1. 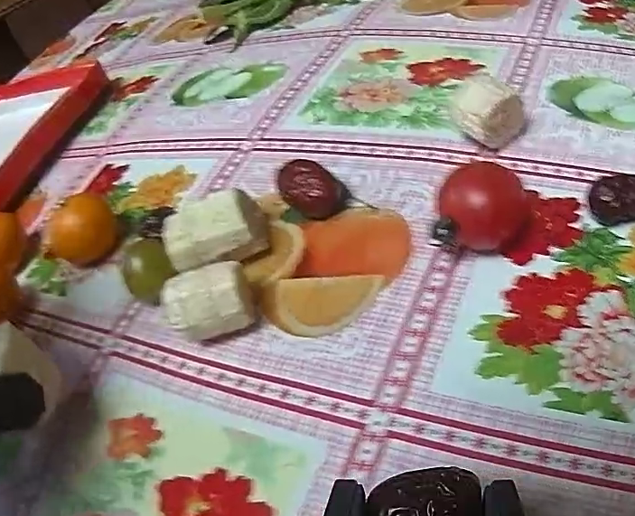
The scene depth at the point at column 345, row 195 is 23.6 cm.
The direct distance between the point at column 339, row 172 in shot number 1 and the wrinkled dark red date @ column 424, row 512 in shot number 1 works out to 17.1 cm.
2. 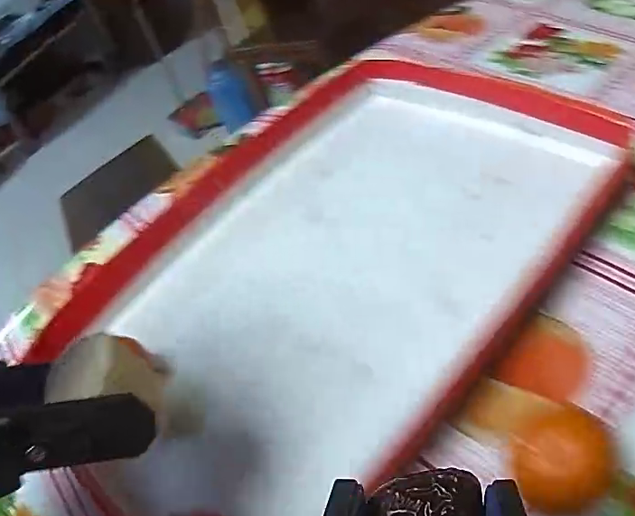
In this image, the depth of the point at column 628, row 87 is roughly 32.4 cm.
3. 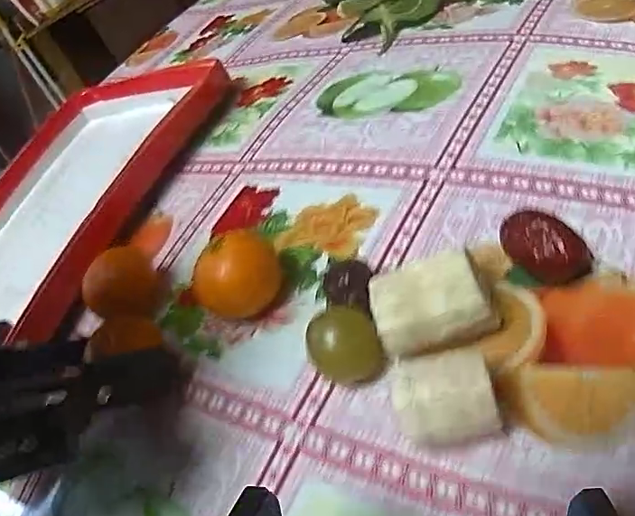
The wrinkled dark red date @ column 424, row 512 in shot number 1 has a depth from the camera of 10.2 cm.
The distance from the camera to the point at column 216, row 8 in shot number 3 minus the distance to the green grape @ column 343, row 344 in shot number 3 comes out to 39.5 cm.
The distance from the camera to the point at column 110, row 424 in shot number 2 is 14.6 cm.
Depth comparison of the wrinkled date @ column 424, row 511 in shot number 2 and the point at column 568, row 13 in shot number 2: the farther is the point at column 568, row 13 in shot number 2.
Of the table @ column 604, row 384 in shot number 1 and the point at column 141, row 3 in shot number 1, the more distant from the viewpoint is the point at column 141, row 3 in shot number 1.
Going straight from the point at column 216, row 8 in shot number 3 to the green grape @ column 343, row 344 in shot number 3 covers 51.4 cm.
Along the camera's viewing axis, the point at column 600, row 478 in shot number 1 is 12.7 cm out.
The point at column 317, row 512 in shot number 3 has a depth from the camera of 15.5 cm.
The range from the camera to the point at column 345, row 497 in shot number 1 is 10.6 cm.
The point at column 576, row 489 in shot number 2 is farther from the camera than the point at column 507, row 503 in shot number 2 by 4.6 cm.
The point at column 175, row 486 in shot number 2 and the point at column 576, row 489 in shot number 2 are 16.0 cm apart.
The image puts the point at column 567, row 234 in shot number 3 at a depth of 16.5 cm.
